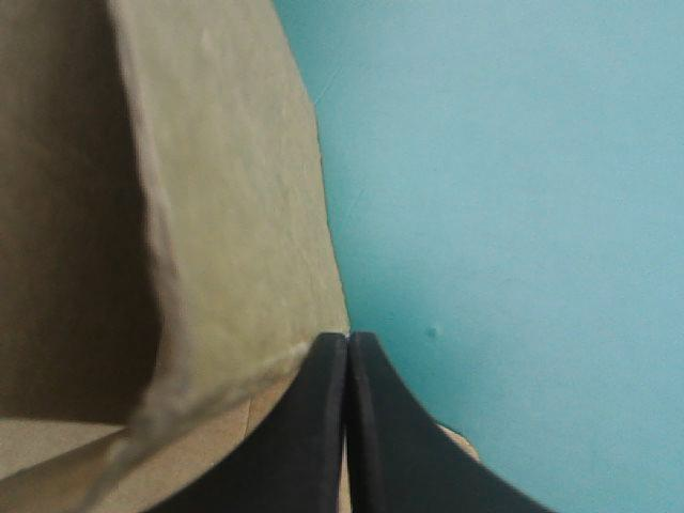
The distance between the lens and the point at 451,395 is 21.8 cm.
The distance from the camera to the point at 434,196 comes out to 22.9 cm.
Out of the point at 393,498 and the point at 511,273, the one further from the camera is the point at 511,273.
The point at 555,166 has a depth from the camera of 22.6 cm.
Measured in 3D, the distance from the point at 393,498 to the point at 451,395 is 16.6 cm.
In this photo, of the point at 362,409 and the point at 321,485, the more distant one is the point at 362,409.
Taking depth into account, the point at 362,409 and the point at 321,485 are 2.3 cm apart.
